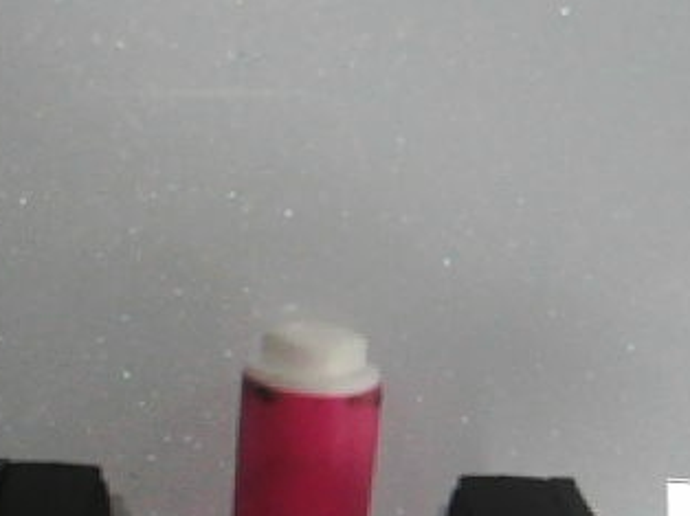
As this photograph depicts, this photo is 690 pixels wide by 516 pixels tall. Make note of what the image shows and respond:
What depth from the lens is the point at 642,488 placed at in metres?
0.136

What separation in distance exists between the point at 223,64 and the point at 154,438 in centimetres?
4.6

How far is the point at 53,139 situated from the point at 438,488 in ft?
0.208

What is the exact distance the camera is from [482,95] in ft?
0.429

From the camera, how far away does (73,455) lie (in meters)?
0.130

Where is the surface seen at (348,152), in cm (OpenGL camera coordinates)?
(0.0, 1.3, -13.0)

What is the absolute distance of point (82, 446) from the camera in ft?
0.427

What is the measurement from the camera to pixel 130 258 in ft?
0.422

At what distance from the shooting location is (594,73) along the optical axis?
132mm

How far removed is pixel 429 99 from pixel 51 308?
0.170 feet

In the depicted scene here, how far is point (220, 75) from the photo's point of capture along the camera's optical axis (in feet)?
0.420

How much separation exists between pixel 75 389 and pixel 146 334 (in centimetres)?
1.1

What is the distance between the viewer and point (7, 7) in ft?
0.412

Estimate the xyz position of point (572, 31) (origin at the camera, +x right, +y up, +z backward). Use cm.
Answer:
(2.7, 2.7, -13.1)

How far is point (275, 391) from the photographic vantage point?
0.120 m

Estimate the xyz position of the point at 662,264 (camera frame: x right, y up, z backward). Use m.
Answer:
(0.039, -0.001, -0.134)

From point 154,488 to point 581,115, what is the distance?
0.069 metres

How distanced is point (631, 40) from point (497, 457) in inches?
2.08
